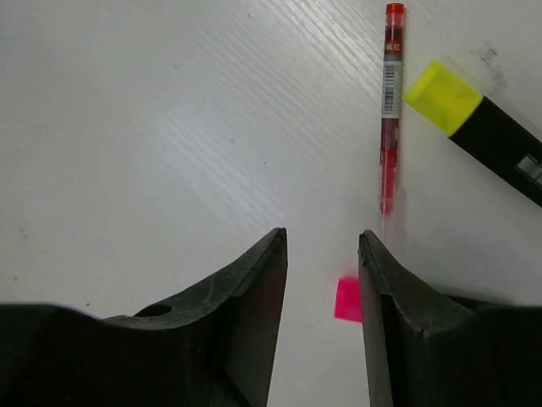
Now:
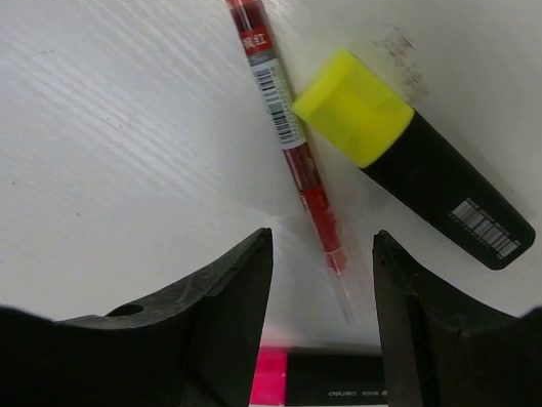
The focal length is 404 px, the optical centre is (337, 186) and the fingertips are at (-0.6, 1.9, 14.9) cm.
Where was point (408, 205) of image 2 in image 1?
[482, 162]
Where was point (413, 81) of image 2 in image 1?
[497, 77]
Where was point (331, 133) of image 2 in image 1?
[428, 113]
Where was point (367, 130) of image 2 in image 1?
[450, 110]
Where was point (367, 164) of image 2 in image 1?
[451, 134]
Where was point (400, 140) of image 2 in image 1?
[472, 117]
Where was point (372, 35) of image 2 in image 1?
[470, 47]
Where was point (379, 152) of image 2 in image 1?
[459, 125]
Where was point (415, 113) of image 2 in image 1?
[484, 98]
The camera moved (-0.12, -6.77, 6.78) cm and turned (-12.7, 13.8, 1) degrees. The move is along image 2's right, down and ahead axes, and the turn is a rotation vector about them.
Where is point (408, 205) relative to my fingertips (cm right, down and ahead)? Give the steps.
Same point in image 1: (482, 162)
Lens distortion: small
With the camera's turn undone = (482, 162) rotated by (12.7, -13.8, -1) degrees = (381, 71)
Disparity in y = 71 - 205 = -134 px
Pixels from centre = 71 - 186 = -115 px
Depth = (focal length × move down - pixels from centre × move ahead) / disparity = (404 × (-6.77) - (-115) × 6.78) / (-134) = (-2735.08 - (-779.7)) / (-134) = -1955.38 / (-134) = 14.6 cm
Right of the camera = (x - centre x) × depth / focal length = (408 - 337) × 14.6 / 404 = 2.6 cm
Down from the camera = (y - centre y) × depth / focal length = (205 - 186) × 14.6 / 404 = 0.7 cm
Offset = (right, down, depth) - fingertips = (2.6, 0.7, 14.6) - (-0.6, 1.9, 14.9) = (3.2, -1.2, -0.3) cm
Is that point where the fingertips would close? maybe
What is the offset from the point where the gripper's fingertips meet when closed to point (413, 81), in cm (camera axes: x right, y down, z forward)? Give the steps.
Same point in image 1: (497, 77)
Lens distortion: small
With the camera's turn undone = (497, 77) rotated by (12.7, -13.8, -1) degrees = (398, -18)
Disparity in y = -18 - 81 = -99 px
Pixels from centre = -18 - 186 = -204 px
Depth = (focal length × move down - pixels from centre × move ahead) / disparity = (404 × (-6.77) - (-204) × 6.78) / (-99) = (-2735.08 - (-1383.12)) / (-99) = -1351.96 / (-99) = 13.7 cm
Right of the camera = (x - centre x) × depth / focal length = (413 - 337) × 13.7 / 404 = 2.6 cm
Down from the camera = (y - centre y) × depth / focal length = (81 - 186) × 13.7 / 404 = -3.6 cm
Offset = (right, down, depth) - fingertips = (2.6, -3.6, 13.7) - (-0.6, 1.9, 14.9) = (3.2, -5.5, -1.2) cm
Is that point where the fingertips would close? no
